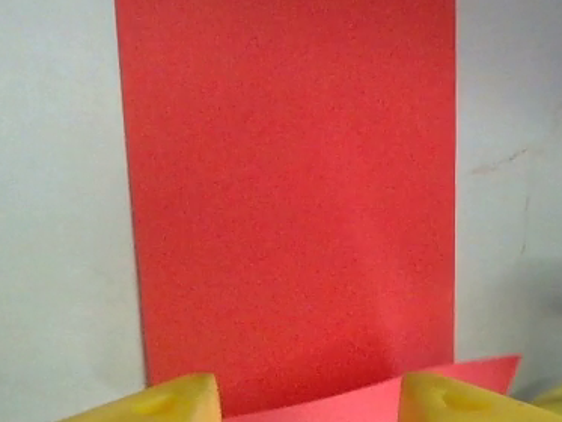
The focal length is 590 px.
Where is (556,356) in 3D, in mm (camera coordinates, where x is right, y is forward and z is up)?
(111, 237, -58)

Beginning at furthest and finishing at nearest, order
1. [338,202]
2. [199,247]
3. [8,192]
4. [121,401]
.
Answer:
1. [338,202]
2. [199,247]
3. [8,192]
4. [121,401]

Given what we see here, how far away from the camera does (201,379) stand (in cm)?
9.0

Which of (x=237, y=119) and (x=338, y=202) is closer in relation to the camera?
(x=237, y=119)

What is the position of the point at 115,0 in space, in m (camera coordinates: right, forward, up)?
(-0.031, 0.109, 0.039)

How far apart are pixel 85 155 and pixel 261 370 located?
2.60 inches

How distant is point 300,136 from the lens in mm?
141

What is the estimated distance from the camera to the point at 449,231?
0.181 m

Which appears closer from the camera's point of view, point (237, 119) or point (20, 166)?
point (20, 166)

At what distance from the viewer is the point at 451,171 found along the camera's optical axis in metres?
0.178

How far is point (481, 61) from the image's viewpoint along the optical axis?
0.592 ft

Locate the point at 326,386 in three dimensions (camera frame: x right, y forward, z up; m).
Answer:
(0.012, 0.157, -0.046)

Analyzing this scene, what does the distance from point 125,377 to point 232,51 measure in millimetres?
71

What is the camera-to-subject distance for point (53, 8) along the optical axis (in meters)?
0.103

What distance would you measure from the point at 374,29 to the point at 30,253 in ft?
0.322

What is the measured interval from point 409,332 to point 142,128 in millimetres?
102

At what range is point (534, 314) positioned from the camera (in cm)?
22.1

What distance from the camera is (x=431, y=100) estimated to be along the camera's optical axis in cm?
16.8

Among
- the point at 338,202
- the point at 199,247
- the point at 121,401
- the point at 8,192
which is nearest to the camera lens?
the point at 121,401

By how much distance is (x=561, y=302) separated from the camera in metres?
0.234

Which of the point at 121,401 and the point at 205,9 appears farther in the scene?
the point at 205,9

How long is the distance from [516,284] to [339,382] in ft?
0.284

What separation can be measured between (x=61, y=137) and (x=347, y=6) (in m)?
0.077
